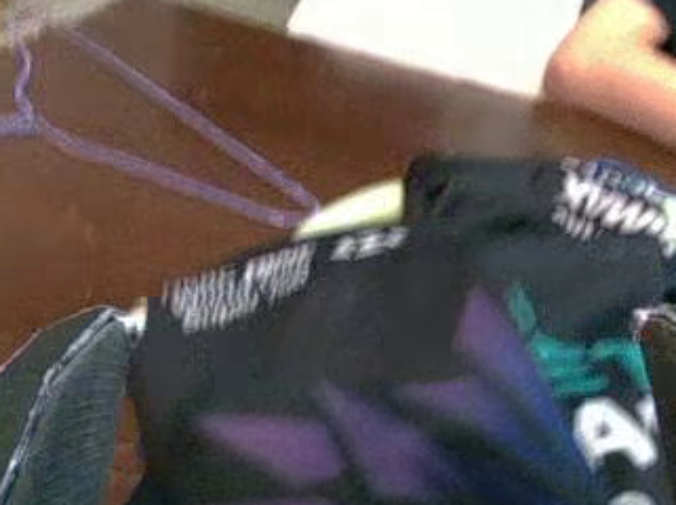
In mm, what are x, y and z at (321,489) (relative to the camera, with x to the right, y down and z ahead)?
(-3, 45, 165)

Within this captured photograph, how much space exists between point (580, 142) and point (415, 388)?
0.586 metres

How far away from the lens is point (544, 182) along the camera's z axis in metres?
0.383

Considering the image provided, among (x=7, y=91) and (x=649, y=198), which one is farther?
(x=7, y=91)

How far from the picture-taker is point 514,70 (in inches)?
33.42

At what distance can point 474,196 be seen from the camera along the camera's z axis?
1.194 ft

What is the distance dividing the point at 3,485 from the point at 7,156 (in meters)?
0.465

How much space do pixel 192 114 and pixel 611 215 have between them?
0.322 m

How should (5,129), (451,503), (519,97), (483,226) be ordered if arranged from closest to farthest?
(451,503) → (483,226) → (5,129) → (519,97)

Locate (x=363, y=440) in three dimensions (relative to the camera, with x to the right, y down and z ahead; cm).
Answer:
(0.5, 3.7, 17.0)

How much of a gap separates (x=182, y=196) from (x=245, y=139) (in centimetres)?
9.5

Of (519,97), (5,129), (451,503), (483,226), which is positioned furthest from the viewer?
(519,97)

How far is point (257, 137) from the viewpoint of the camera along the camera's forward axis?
590mm

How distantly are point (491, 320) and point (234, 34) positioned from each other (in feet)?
2.115

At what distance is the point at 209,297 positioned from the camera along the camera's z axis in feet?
0.706

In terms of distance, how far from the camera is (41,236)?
440mm

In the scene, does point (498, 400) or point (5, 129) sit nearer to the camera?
point (498, 400)

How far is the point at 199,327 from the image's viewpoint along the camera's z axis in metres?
0.207

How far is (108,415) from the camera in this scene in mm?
100

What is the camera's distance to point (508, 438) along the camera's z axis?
16.0cm

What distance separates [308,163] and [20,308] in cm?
23.5

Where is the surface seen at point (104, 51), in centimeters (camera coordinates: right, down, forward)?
(-18.3, -15.8, 66.6)

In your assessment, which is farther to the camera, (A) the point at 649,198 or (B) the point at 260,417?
(A) the point at 649,198
